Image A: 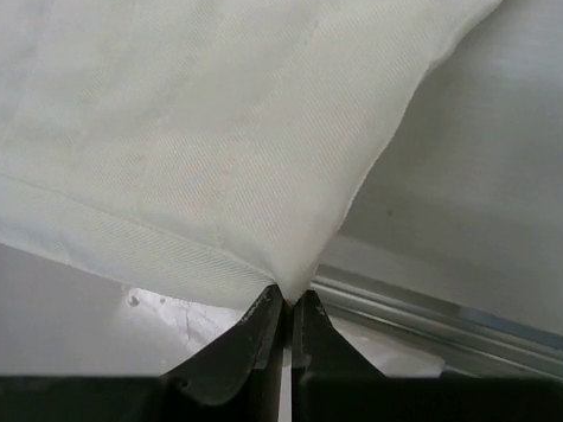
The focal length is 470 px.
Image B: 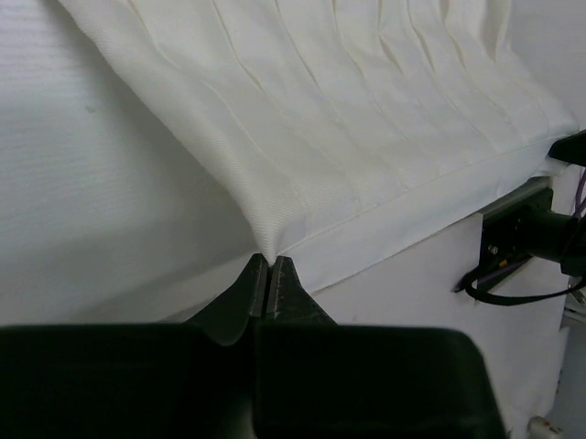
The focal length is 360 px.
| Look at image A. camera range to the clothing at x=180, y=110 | 20 centimeters |
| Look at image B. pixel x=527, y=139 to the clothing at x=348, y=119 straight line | 17 centimeters |
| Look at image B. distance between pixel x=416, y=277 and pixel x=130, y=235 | 30 centimeters |
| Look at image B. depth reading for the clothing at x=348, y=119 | 24 centimeters |
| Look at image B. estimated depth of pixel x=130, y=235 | 21 centimeters |
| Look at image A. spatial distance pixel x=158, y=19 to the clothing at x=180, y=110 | 4 centimeters |
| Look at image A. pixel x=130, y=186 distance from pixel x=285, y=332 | 10 centimeters |
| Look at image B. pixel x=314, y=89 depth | 23 centimeters |
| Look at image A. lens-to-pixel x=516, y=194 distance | 19 centimeters |
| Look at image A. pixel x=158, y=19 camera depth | 21 centimeters |
